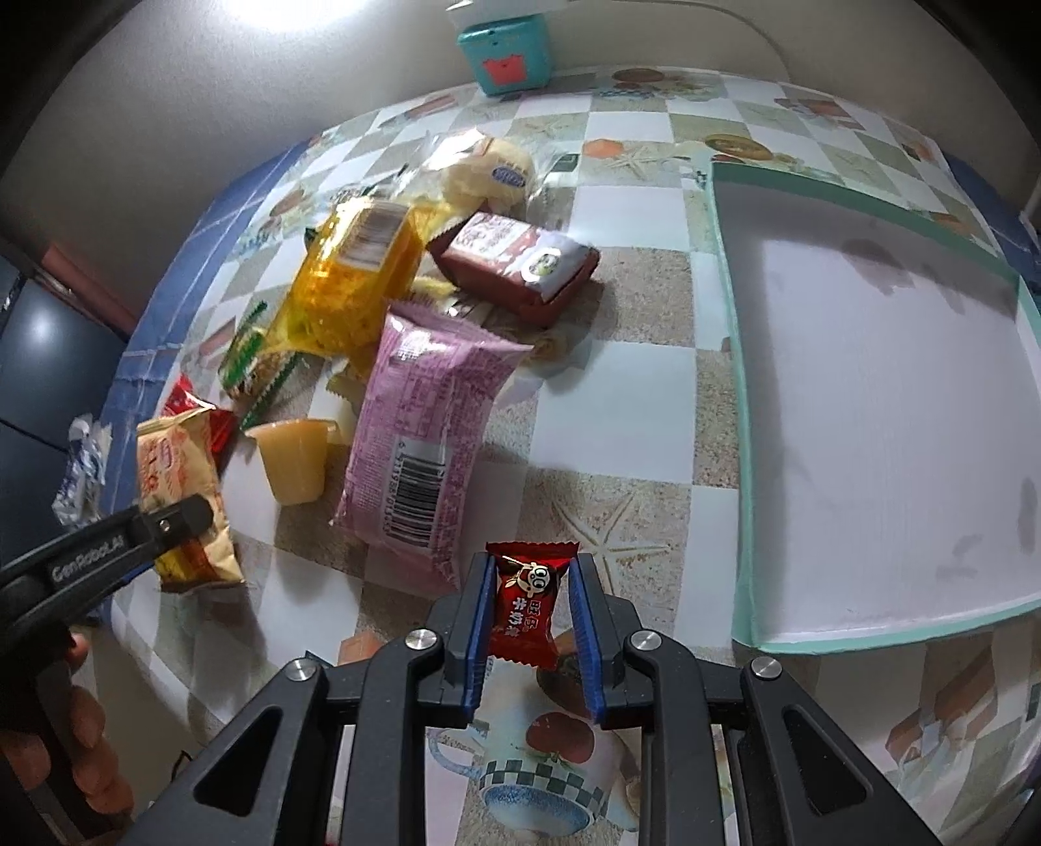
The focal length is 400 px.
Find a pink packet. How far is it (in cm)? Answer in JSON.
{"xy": [427, 443], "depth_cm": 13.3}
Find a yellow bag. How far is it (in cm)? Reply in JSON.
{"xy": [347, 286], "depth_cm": 15.1}
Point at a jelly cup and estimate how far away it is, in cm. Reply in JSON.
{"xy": [297, 459], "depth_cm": 16.5}
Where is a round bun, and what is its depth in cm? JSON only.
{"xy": [488, 173], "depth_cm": 18.1}
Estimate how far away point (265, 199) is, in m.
0.342
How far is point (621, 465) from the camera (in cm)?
15.7
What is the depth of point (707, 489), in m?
0.146
